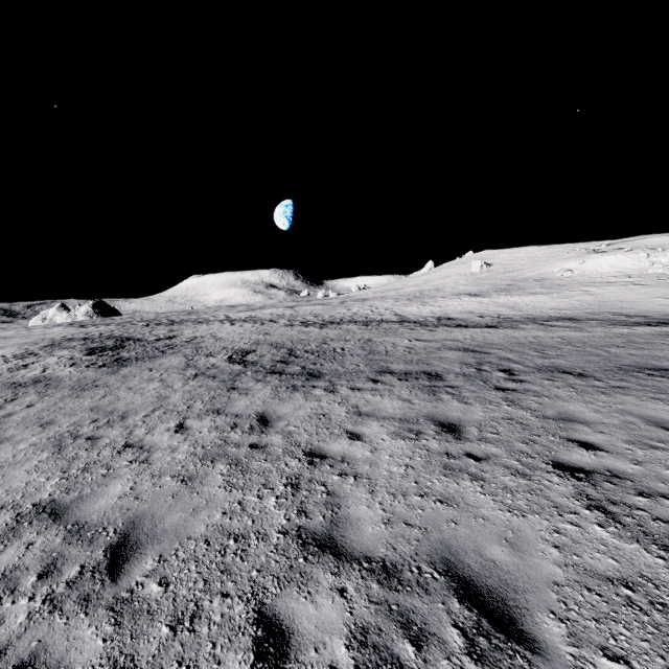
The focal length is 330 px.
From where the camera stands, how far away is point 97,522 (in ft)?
15.3

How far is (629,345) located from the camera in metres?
13.5

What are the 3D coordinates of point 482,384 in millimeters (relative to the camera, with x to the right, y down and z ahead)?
(4304, 1445, 9734)

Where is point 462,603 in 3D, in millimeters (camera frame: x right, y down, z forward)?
(1191, 2504, 3111)

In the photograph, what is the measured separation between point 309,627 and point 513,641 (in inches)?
67.5

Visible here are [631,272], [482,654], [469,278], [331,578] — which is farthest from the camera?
[469,278]

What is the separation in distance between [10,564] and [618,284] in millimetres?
45189

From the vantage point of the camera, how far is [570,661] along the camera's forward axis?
259 centimetres

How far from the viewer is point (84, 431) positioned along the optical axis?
26.8 feet

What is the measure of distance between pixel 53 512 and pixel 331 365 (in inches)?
378

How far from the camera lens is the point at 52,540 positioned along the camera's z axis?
435 centimetres

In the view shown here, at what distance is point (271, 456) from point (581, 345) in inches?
555

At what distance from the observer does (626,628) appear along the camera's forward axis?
9.17ft

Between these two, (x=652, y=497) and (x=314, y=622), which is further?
(x=652, y=497)

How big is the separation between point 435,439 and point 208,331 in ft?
92.3

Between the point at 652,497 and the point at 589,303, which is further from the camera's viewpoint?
the point at 589,303

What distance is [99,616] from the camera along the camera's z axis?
10.6 feet

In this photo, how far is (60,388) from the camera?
1277 centimetres

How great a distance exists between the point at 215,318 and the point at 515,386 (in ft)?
158

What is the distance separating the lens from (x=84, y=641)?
9.88ft

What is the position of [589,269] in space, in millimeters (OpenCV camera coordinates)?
(31365, -8051, 41219)

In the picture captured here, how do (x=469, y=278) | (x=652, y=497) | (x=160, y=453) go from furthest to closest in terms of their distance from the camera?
(x=469, y=278) > (x=160, y=453) > (x=652, y=497)

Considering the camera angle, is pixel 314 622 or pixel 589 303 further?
pixel 589 303
